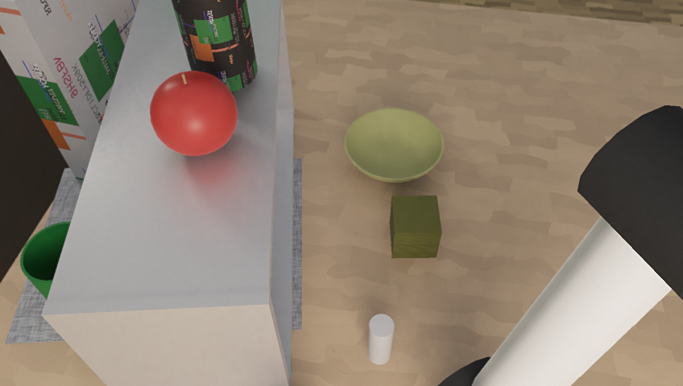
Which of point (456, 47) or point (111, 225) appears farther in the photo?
point (456, 47)

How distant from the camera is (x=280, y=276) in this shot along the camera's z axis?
0.709 m

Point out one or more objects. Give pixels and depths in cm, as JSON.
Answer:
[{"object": "bowl", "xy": [394, 145], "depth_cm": 85.6}, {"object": "block", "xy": [415, 227], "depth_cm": 69.7}]

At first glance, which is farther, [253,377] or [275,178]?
[275,178]

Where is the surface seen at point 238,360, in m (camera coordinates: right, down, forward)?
(-0.097, 0.158, 0.537)

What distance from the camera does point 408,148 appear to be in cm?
85.1

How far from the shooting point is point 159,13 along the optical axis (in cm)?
70.5

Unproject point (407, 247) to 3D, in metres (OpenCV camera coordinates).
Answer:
(0.083, 0.068, 0.716)

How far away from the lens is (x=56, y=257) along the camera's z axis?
2.205ft

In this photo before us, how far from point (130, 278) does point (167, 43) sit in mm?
316

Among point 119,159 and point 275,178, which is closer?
point 119,159

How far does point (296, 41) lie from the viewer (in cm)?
102.4

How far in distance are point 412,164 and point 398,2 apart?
419 millimetres

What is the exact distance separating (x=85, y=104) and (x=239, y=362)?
40.0 centimetres

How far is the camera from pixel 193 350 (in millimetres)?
514

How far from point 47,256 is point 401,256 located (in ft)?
1.384

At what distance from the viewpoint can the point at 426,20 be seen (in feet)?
3.469

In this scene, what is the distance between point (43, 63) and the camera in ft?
2.119
